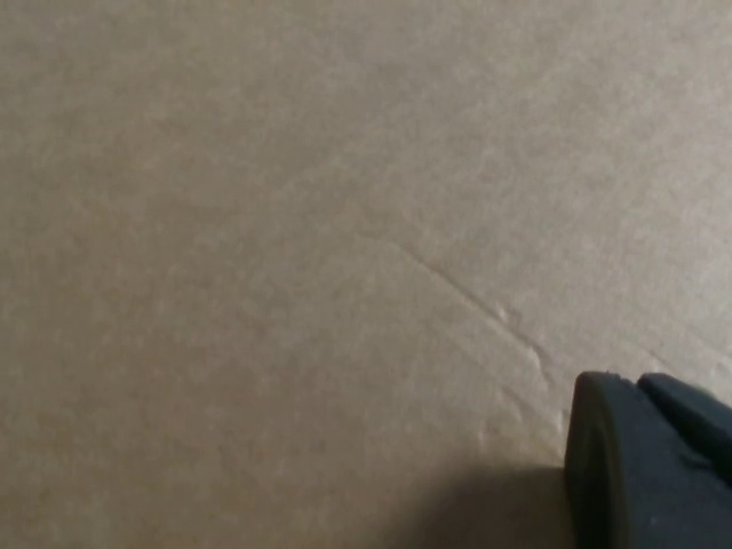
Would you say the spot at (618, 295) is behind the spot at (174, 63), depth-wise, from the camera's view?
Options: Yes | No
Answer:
No
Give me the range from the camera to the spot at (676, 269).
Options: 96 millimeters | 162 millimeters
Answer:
162 millimeters
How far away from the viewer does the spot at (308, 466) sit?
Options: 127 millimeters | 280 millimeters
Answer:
127 millimeters
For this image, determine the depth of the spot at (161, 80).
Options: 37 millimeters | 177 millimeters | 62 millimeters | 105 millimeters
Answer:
177 millimeters
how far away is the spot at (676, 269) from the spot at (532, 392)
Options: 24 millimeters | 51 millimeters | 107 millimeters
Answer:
51 millimeters
